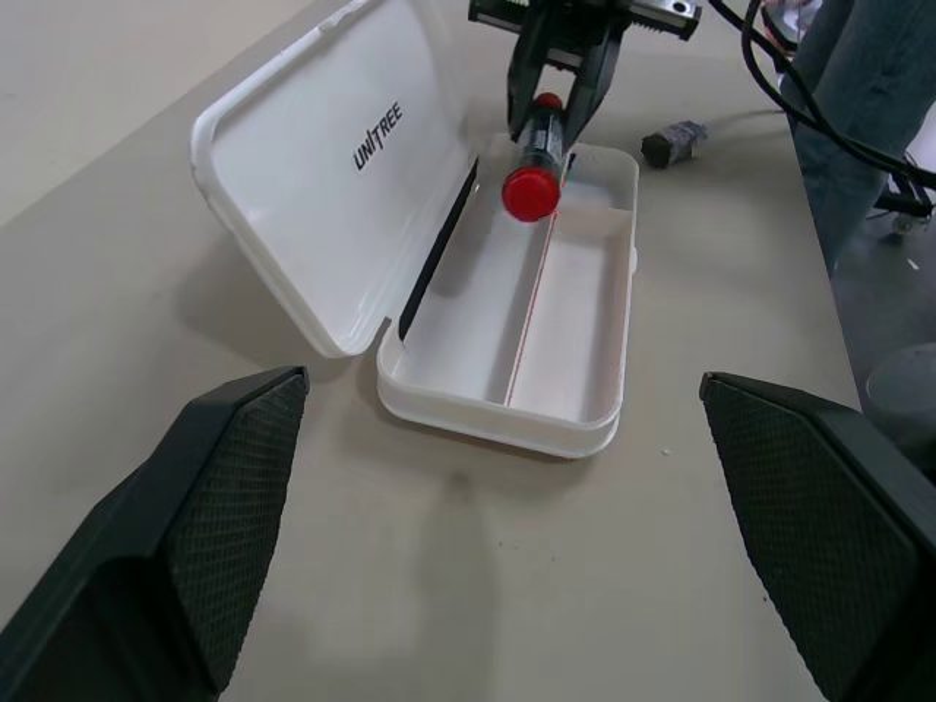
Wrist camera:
With x set to the cap at pixel [531, 189]'s center column, would img[:, :x] contain the lid at pixel [332, 160]'s center?
(1) no (2) yes

2

Scanning the image like a line of Arabic text, which would you come to first, the cap at pixel [531, 189] or the lid at pixel [332, 160]?
(1) the cap (2) the lid

1

